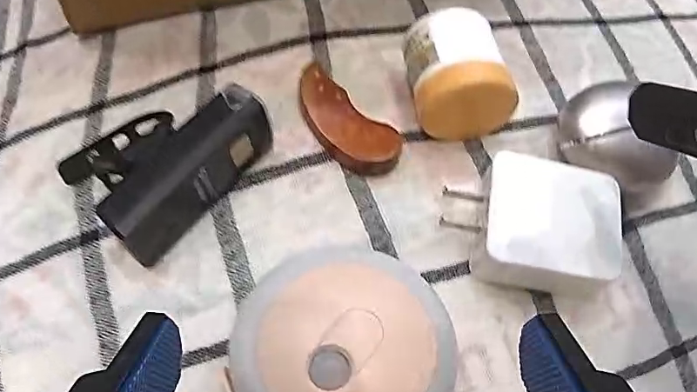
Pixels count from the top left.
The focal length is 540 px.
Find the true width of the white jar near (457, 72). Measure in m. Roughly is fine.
I'd put it at 0.04m.

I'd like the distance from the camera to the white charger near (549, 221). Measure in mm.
I'd estimate 179mm.

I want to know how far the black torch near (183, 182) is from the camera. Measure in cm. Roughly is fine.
Maybe 17cm.

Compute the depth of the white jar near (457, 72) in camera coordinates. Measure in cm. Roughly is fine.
Close to 19cm.

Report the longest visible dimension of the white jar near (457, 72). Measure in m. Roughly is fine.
Best guess, 0.05m.

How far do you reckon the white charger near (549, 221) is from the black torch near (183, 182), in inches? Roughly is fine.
The distance is about 5in.

